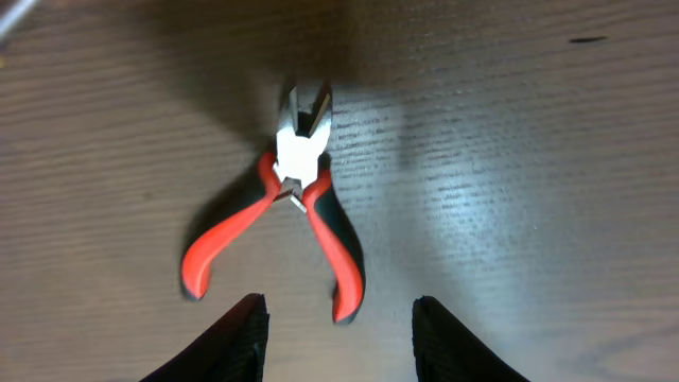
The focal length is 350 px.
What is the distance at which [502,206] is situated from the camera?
0.13 meters

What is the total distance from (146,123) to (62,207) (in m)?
0.06

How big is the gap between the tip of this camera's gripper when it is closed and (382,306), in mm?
79

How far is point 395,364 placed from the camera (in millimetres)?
199

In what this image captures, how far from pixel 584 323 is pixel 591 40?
0.14 meters

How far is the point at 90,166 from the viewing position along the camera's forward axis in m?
0.12

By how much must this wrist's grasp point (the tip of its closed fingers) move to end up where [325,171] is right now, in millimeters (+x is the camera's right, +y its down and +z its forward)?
(-5, -41, 25)

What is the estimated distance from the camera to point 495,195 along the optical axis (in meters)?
0.13

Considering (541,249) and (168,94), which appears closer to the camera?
(168,94)

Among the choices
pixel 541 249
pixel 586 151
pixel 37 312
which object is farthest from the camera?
pixel 37 312

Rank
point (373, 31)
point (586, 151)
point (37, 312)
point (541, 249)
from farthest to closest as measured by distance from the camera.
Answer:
point (37, 312) > point (541, 249) > point (586, 151) > point (373, 31)

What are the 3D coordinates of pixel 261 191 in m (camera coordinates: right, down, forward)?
(-0.028, 0.000, 0.121)

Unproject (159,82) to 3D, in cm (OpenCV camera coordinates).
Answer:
(-5.7, -3.4, 10.7)

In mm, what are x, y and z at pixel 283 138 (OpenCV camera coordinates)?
(-18, -17, 109)

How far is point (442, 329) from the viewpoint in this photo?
72mm

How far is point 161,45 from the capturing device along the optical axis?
10.1 cm

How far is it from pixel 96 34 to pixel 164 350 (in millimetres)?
169

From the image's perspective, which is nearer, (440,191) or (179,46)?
(179,46)

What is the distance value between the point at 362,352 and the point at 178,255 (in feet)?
0.37

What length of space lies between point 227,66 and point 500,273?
0.14 meters

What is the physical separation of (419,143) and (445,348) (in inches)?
2.74

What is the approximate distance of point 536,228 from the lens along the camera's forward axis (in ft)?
0.46

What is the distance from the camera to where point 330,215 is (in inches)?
5.05

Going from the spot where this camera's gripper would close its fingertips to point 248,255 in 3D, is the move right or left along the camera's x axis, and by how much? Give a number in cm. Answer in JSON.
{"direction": "left", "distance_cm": 4.0}

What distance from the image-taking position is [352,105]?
0.11 m

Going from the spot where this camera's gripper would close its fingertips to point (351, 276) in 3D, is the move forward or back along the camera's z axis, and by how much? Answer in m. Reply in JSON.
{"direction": "forward", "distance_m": 0.045}

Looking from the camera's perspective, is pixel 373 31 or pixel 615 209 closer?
pixel 373 31
